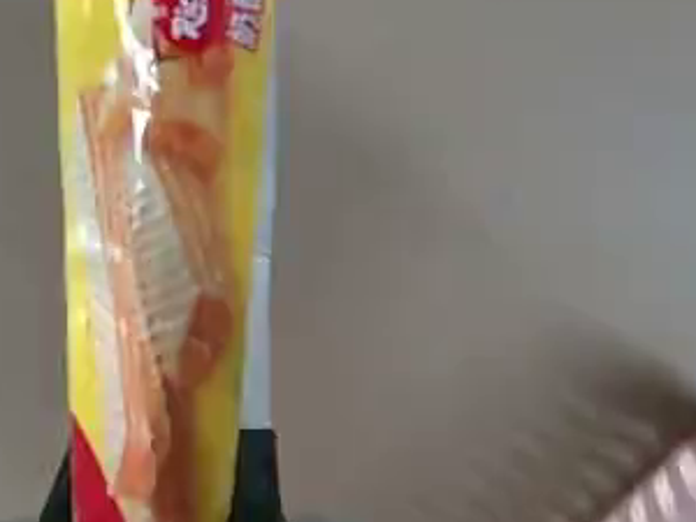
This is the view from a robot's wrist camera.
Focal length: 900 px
> Find the real distance, not the image one, between the yellow snack at pixel column 165, row 196 and the surface at column 622, row 29. [cm] No need to be exact. Just the number.
42
> Which object, the yellow snack at pixel column 165, row 196 or the surface at column 367, row 163, has more distance to the camera?
surface at column 367, row 163
> Camera distance of the surface at column 622, row 29, in cm? No need to be exact. Just the number.
47
> How far back from the lens is the surface at column 349, row 54, in cm? No need to be exact. Just the number.
50
> Estimate the real-world distance between the surface at column 595, row 518 and the surface at column 70, row 77. [cm] No need to be exact. Just the number.
47
> The surface at column 620, row 353 is how far from the surface at column 216, row 455, in cm? No need to be exact. Just the number.
42
> So how far away from us is the surface at column 216, row 455 in this picture, in cm? No need to be exact. Just the number.
11
